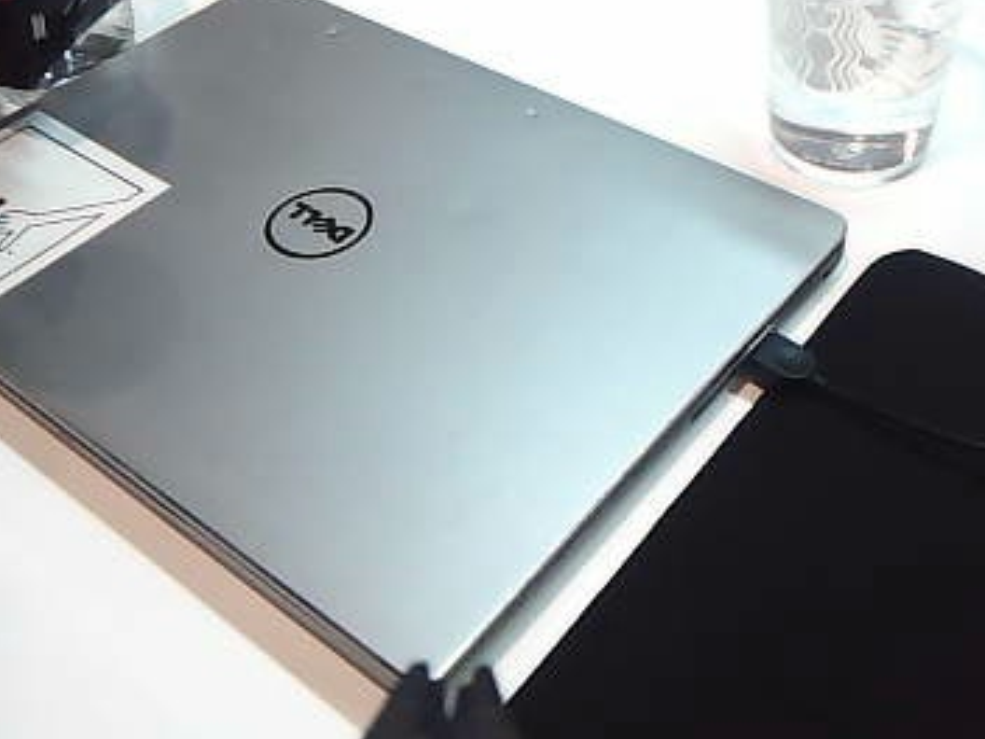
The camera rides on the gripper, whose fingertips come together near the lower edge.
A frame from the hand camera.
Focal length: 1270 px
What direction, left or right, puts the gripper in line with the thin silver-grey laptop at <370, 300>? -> left
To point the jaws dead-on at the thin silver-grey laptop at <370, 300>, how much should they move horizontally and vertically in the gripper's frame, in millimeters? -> 68 to the left, 169 down
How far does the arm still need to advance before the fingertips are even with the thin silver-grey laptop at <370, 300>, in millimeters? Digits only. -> 296
